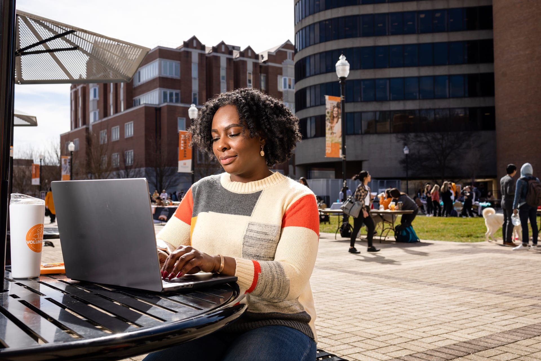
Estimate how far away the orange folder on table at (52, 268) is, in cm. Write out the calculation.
Opposite edges: (40, 269), (64, 268)
Physical size ~ 11.3 cm
Apparent size = sqrt((64 - 40)**2 + (269 - 268)**2) = 24 px
Focal length ~ 500 px
Distance from the camera = focal length * physical size / apparent size = 500 * 11.3 / 24 = 235.4 cm
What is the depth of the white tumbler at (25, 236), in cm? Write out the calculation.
Opposite edges: (27, 195), (27, 278)
Physical size ~ 34.4 cm
Apparent size = 278 - 195 = 83 px
Distance from the camera = focal length * physical size / apparent size = 500 * 34.4 / 83 = 207.2 cm
